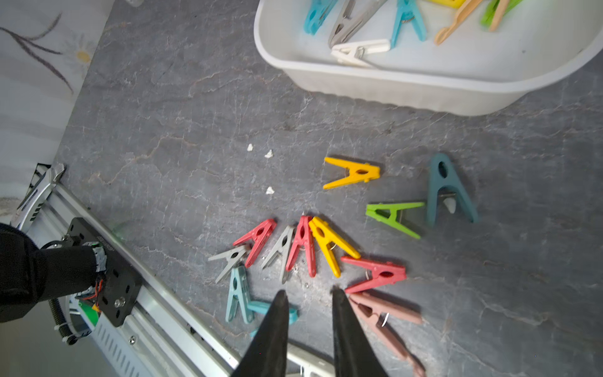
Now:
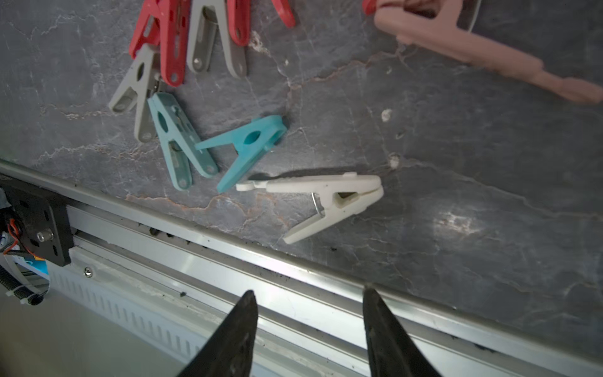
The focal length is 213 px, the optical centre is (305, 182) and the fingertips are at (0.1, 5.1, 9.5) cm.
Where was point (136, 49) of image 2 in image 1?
[237, 244]
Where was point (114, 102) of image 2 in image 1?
[212, 259]
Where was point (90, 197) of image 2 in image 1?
[161, 288]
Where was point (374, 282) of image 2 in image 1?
out of view
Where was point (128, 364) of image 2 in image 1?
out of view
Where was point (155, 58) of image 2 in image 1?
[245, 253]
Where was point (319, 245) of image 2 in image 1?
out of view
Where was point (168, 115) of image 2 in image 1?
[239, 281]
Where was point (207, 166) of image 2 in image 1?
[248, 316]
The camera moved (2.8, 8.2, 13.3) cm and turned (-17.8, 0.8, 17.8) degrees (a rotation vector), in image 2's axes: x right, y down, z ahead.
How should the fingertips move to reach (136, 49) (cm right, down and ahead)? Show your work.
Match in image 1: (237, 244)
Lens distortion: small, but non-square pixels can throw off triangulation
Depth ≈ 12.2 cm
Right of the camera ≈ -9.8 cm
Down from the camera ≈ -7.1 cm
Offset = (right, down, depth) - fingertips = (-9.8, -7.1, 12.2) - (0.1, 5.1, 9.5) = (-9.9, -12.2, 2.7) cm
Is that point where the fingertips would close? no
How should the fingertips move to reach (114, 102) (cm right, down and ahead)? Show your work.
Match in image 1: (212, 259)
Lens distortion: small
With the camera's turn undone = (212, 259) rotated by (17.8, -0.8, -17.8) degrees = (232, 214)
Shift in x = 232 - 114 = 118 px
Pixels from centre = 232 - 305 = -73 px
Depth = (focal length · move right - pixels from centre · move ahead) / shift = (213 · 2.8 - (-73) · 13.3) / 118 = (596.4 - (-970.9)) / 118 = 1567.3 / 118 = 13.3 cm
Right of the camera ≈ -12.0 cm
Down from the camera ≈ -4.7 cm
Offset = (right, down, depth) - fingertips = (-12.0, -4.7, 13.3) - (0.1, 5.1, 9.5) = (-12.1, -9.8, 3.8) cm
Is that point where the fingertips would close? no
